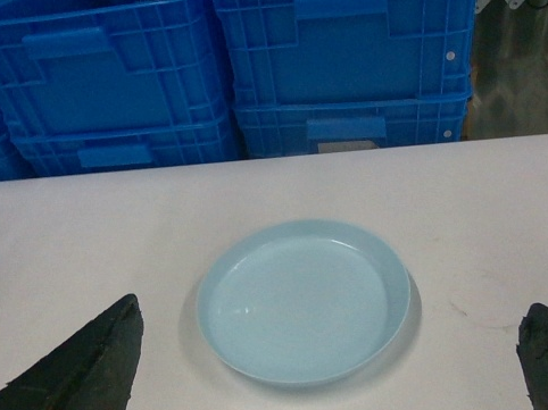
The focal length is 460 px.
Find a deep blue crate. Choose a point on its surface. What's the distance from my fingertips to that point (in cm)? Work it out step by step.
Where the fingertips would meet: pixel (329, 313), depth ≈ 10.1 cm
Deep blue crate: pixel (375, 32), depth ≈ 53.9 cm
Forward = object depth − fingertip depth = 53.9 − 10.1 = 43.8 cm
Right of the fingertips ≈ 9.4 cm
Down from the fingertips ≈ -23.4 cm
Distance = √(forward² + right² + down²) = √(43.8² + 9.4² + (-23.4)²) = 50.5 cm
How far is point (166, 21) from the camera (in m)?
0.516
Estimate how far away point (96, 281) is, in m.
0.462
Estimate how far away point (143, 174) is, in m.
0.613
